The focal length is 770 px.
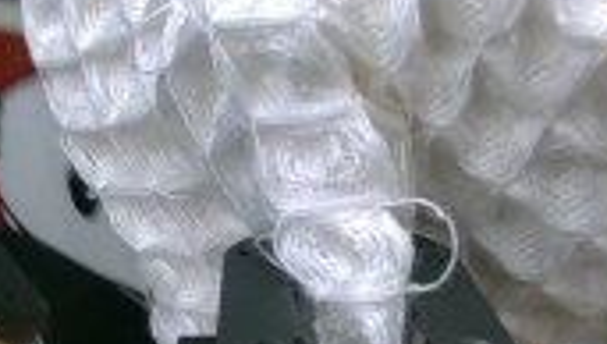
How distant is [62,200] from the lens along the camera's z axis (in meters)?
0.192

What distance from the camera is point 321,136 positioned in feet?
0.273

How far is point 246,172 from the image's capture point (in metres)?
0.090

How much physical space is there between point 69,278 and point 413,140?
0.480 ft

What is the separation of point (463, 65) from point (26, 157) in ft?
0.445

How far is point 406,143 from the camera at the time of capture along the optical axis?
3.37 inches

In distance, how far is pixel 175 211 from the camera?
98mm

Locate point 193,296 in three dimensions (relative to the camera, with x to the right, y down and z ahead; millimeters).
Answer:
(-15, 17, 105)

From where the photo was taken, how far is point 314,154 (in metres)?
0.084

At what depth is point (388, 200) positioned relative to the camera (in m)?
0.086

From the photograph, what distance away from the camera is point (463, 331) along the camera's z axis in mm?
78

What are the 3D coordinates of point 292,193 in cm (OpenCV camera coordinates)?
(-0.1, 0.3, 8.6)

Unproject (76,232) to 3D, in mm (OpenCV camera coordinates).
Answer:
(-59, 16, 196)

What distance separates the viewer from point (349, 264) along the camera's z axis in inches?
3.34
